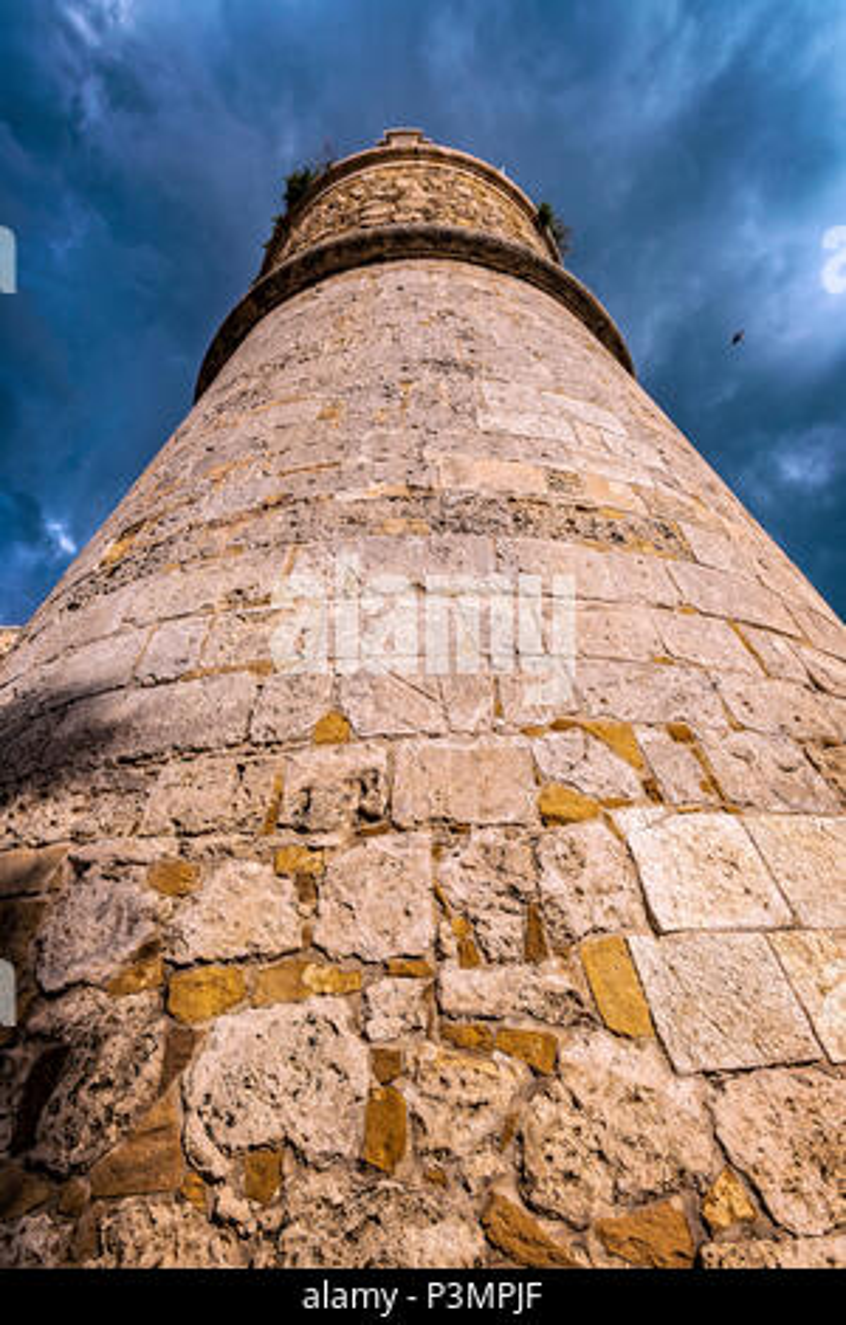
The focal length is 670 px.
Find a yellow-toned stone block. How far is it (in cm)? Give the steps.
Position in the image: (616, 985)
Endpoints: (596, 940), (635, 1036)
Size in the image = √((635 − 596)² + (1036 − 940)²) = 104 px
Actual size ≈ 27.5 cm
Depth = focal length × actual size ÷ size in the image = 670 × 27.5 ÷ 104 = 177.2 cm
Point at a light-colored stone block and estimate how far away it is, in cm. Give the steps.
Position in the image: (723, 1002)
Endpoints: (630, 945), (819, 1055)
Size in the image = √((819 − 630)² + (1055 − 945)²) = 219 px
Actual size ≈ 58.0 cm
Depth = focal length × actual size ÷ size in the image = 670 × 58.0 ÷ 219 = 177.4 cm
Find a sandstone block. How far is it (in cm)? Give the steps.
Position in the image: (613, 1131)
Endpoints: (525, 1171), (700, 1092)
Size in the image = √((700 − 525)² + (1171 − 1092)²) = 192 px
Actual size ≈ 45.4 cm
Depth = focal length × actual size ÷ size in the image = 670 × 45.4 ÷ 192 = 158.4 cm
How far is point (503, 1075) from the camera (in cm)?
166.1
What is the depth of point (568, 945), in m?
1.84
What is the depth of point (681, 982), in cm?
180.7
